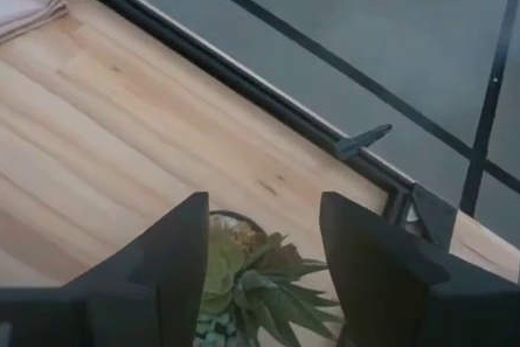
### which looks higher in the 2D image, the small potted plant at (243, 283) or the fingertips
the fingertips

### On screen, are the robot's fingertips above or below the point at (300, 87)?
below

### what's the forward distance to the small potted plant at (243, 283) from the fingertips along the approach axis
13 centimeters

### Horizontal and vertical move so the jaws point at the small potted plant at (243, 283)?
0 centimeters to the left and 14 centimeters down

